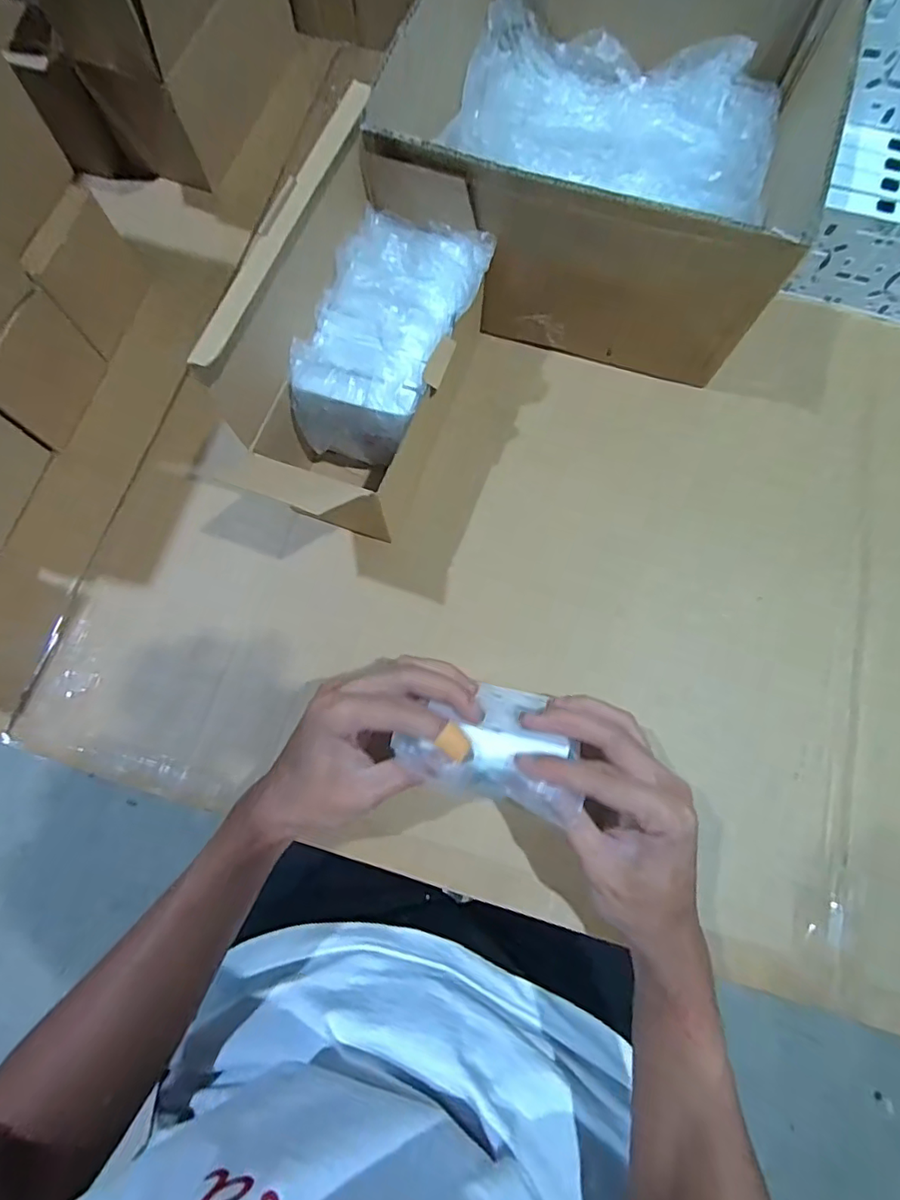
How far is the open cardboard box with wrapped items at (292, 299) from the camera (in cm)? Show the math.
Opposite edges: (368, 93), (209, 472)
Actual span ≈ 28.9 cm
Span in pixels = sqrt((368 - 209)^2 + (472 - 93)^2) = 411 px
Focal length ≈ 550 px
Distance from the camera = focal length * actual span / span in pixels = 550 * 28.9 / 411 = 38.7 cm
